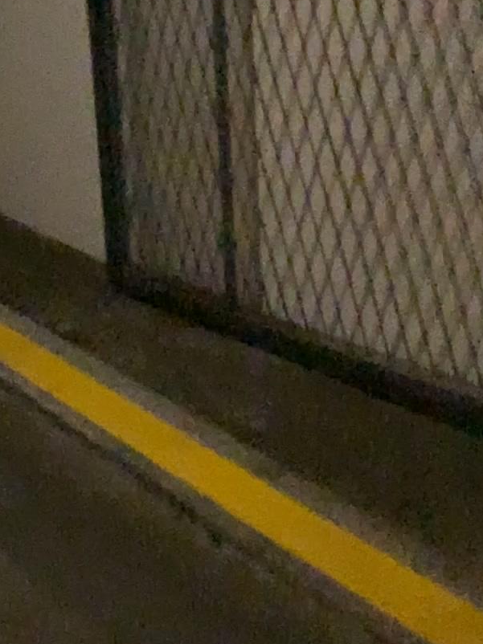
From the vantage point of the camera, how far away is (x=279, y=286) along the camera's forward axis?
3.77 meters

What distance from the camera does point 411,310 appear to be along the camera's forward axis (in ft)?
11.1

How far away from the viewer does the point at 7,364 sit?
152 inches

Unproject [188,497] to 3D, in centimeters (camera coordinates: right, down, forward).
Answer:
(-13, 42, 305)

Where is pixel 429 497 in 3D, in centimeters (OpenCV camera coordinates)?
(43, 40, 297)

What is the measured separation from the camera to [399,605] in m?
2.55

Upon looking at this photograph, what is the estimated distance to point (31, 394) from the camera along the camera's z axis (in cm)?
366

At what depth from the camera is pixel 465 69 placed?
3039 mm

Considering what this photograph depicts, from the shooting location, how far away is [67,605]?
2670 mm

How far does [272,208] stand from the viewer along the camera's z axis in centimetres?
372

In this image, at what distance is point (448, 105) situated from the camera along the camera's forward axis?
3113mm

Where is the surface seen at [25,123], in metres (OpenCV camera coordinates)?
(-0.84, -0.77, 4.90)
